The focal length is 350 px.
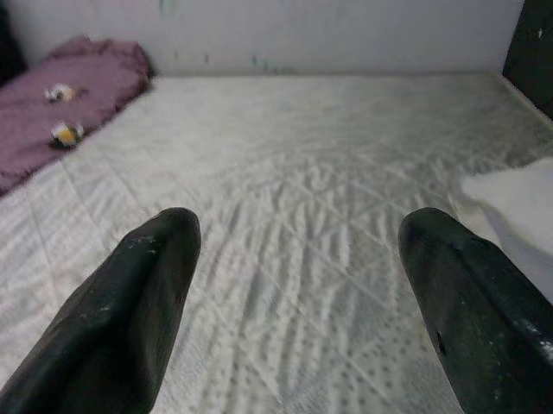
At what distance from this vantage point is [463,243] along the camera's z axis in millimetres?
76

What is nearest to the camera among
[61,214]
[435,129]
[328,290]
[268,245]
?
[328,290]

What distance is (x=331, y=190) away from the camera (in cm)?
69.4

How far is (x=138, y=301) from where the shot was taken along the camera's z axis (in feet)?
0.202

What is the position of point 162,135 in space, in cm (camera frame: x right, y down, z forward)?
(-30.3, -18.7, 92.9)

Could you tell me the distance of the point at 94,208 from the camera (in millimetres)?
704

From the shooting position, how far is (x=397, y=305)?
1.580 ft

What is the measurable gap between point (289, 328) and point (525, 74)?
96.9 cm

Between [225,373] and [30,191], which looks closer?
[225,373]

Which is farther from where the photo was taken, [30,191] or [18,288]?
[30,191]

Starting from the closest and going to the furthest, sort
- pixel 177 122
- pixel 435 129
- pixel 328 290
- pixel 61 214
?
pixel 328 290, pixel 61 214, pixel 435 129, pixel 177 122

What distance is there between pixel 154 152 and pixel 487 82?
3.204 feet

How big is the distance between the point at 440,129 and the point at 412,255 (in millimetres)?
858

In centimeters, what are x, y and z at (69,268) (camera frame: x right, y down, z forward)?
(-34.3, 10.4, 57.9)

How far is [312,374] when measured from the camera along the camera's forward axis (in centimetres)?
41.6

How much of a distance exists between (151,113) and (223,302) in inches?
29.56

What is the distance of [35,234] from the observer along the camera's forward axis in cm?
65.5

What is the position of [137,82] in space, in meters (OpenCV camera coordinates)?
(-0.465, -0.413, 1.167)

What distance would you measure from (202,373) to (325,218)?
0.324m

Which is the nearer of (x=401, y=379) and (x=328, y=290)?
(x=401, y=379)

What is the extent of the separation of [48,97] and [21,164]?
395mm

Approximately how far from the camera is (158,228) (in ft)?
0.260

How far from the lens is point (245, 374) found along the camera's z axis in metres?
0.420
